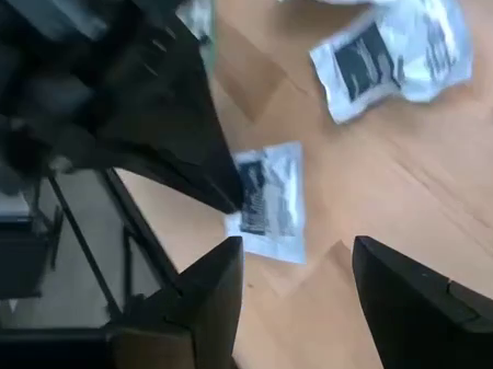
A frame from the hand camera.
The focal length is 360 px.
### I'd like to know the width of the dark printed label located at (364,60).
0.7 inches, roughly.

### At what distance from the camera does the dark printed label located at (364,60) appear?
Maybe 5.4 inches.

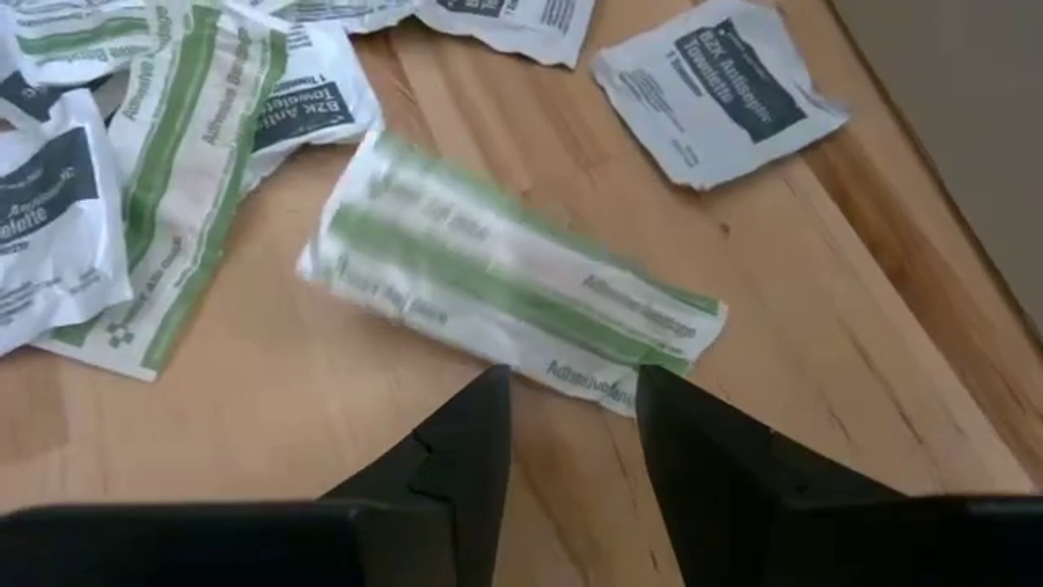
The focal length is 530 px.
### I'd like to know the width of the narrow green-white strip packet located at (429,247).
1.2 inches, roughly.

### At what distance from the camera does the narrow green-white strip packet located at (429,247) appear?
Maybe 4.3 inches.

